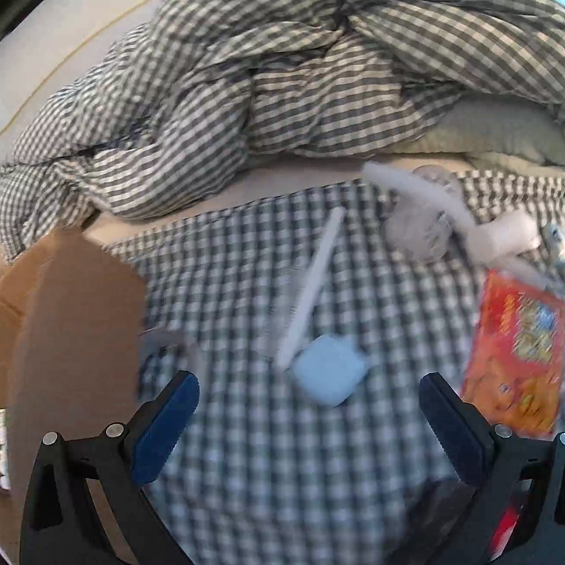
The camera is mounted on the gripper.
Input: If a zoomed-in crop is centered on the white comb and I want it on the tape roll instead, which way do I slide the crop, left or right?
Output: left
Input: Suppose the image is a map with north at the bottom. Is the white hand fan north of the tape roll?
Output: no
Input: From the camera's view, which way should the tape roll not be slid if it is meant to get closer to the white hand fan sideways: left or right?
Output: left
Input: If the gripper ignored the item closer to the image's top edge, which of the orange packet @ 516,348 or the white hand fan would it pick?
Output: the orange packet
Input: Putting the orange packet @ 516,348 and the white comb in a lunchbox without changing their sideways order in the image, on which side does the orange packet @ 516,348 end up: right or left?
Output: right
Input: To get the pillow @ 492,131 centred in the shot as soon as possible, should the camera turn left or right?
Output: right
